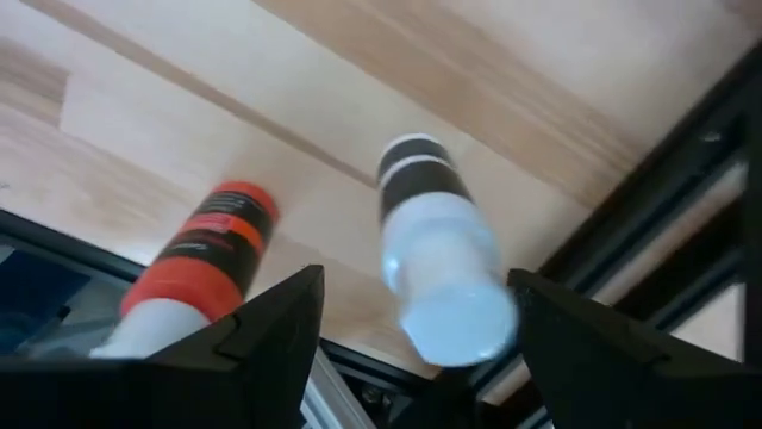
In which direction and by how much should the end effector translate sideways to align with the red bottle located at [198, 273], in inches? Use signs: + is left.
2.7

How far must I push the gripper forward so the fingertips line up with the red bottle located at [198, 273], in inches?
0.4

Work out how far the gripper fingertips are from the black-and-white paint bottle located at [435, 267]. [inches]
0.6

